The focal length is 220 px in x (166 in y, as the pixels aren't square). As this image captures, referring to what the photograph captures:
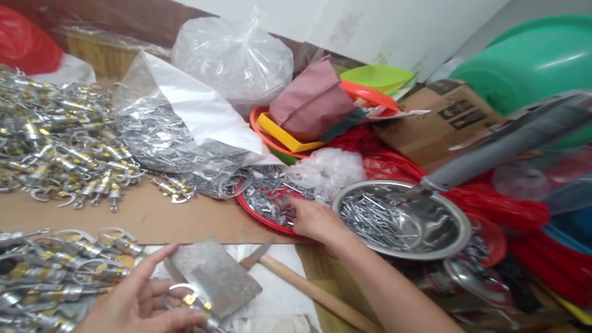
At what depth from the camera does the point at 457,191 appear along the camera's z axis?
1.865 ft

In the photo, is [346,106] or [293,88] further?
[293,88]

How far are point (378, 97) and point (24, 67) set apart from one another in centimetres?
73.1

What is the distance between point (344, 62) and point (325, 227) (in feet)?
1.973

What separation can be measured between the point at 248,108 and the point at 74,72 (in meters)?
0.467

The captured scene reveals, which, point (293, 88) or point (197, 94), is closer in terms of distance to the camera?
point (197, 94)

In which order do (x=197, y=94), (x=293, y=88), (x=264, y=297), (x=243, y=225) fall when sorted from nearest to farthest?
(x=264, y=297) → (x=243, y=225) → (x=197, y=94) → (x=293, y=88)

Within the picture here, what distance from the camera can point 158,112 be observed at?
1.257 ft

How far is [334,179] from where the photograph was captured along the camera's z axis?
507 millimetres

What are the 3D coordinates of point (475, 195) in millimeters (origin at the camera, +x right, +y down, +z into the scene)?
(363, 85, 564)

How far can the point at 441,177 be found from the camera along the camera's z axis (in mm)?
325

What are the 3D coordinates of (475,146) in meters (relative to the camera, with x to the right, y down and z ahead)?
(0.188, -0.028, 0.299)

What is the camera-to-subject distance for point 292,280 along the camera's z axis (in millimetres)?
312

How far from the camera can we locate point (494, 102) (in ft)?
1.703

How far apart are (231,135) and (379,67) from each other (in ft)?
1.745

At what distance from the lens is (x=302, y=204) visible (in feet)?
1.201

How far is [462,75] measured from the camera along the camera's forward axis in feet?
1.936

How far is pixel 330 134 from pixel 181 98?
31.1 cm

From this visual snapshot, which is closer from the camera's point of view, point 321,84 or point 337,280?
point 337,280

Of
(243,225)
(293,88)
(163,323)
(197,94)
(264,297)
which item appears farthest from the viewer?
(293,88)

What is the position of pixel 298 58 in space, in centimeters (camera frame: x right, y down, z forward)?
(-0.1, -42.1, 70.9)

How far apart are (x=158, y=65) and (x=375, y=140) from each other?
0.517m

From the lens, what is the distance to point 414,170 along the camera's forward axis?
1.892 ft
